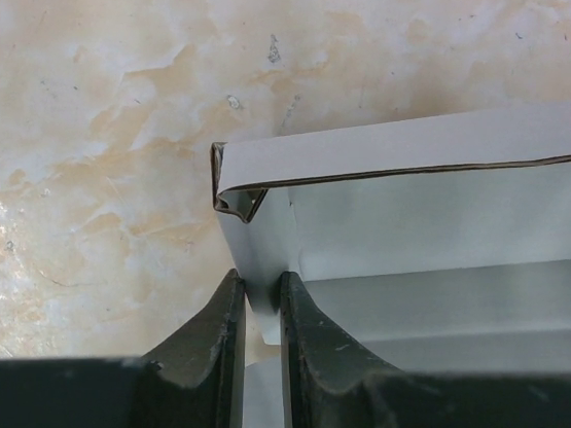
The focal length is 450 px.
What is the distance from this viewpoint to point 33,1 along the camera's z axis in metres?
0.16

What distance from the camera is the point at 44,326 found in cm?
16.8

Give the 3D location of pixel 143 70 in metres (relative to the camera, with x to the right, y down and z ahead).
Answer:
(-0.054, -0.054, 0.167)

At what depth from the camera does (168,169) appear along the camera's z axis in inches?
6.74

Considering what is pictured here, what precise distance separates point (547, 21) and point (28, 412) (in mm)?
225

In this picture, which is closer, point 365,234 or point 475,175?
point 475,175

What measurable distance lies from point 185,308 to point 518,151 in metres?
0.13

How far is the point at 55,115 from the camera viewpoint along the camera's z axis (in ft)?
0.54

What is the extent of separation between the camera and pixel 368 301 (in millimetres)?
180

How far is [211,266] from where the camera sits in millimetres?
177

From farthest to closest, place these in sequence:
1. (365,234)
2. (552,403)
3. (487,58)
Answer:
(487,58) > (365,234) > (552,403)

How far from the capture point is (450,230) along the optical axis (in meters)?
0.16

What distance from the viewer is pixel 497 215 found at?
0.510 ft

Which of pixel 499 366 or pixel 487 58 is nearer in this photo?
pixel 499 366

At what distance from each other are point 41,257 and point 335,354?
0.440 feet

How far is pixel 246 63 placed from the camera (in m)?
0.17

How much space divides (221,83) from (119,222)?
67mm

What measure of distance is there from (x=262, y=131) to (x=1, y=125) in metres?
0.10

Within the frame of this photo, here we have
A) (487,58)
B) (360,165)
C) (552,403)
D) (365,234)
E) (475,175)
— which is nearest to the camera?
(552,403)

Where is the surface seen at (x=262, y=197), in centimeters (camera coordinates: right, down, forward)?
(-0.6, -0.4, 11.5)

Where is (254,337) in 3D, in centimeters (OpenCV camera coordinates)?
(-1.3, 5.2, 18.4)

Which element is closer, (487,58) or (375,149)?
(375,149)
